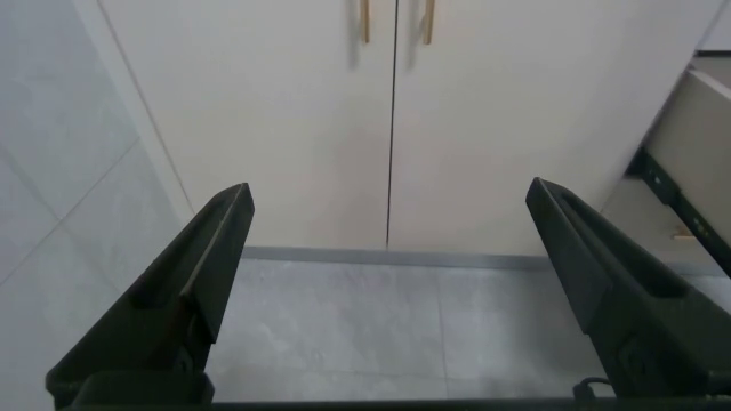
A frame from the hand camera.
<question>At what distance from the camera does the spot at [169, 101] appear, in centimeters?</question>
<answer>61.0 centimeters.</answer>
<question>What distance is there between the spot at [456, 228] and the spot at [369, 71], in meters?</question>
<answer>0.389 meters.</answer>
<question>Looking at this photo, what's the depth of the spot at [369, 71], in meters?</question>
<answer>0.559 meters.</answer>
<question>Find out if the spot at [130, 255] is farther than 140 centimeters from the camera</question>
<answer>Nope.</answer>
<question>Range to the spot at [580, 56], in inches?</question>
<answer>20.6 inches.</answer>
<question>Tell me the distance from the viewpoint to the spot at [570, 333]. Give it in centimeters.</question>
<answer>83.0 centimeters.</answer>
